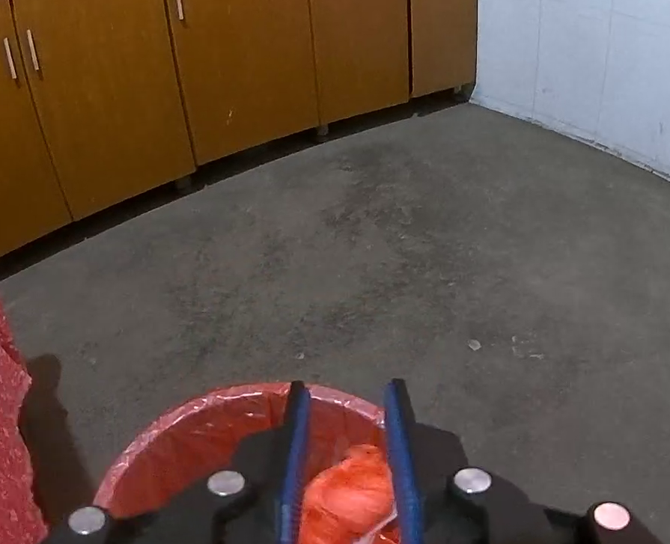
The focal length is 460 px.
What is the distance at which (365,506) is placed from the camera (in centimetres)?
33.0

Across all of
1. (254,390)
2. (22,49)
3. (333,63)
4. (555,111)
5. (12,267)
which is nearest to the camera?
(254,390)

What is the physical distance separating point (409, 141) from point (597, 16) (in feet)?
2.62

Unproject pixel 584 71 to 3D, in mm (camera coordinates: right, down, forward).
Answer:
(851, -698, 1307)

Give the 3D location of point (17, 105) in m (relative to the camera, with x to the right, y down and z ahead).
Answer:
(-0.774, -0.408, 0.871)

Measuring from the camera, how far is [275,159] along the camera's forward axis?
1434 millimetres

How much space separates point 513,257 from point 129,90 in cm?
101.9

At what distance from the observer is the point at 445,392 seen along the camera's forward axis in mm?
695

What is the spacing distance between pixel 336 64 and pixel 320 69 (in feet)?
0.21

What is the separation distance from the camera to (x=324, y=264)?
3.213 feet

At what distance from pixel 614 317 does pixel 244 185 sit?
102.1 centimetres

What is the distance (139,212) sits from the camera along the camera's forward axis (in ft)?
4.07

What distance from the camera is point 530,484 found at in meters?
0.55

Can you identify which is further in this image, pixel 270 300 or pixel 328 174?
pixel 328 174

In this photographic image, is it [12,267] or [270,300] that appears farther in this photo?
[12,267]

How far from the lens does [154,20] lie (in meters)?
0.98

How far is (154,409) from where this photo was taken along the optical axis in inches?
27.86

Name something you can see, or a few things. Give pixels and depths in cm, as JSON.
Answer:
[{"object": "orange bag", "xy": [350, 499], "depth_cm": 33.5}]
